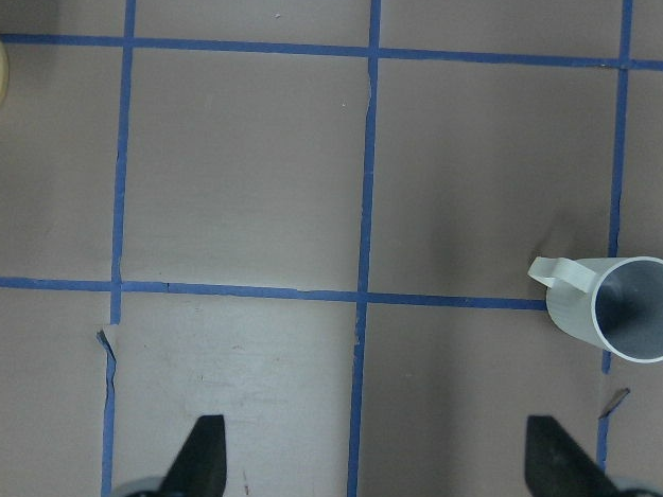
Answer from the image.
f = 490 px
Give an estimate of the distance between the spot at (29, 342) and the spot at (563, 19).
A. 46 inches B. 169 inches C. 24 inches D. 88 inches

C.

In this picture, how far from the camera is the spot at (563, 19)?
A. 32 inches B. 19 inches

B.

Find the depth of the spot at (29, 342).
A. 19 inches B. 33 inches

A.

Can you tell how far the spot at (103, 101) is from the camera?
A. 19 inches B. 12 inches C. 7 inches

A.

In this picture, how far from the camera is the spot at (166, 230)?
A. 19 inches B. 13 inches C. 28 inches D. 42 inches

A.

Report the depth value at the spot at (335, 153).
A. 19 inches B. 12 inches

A.

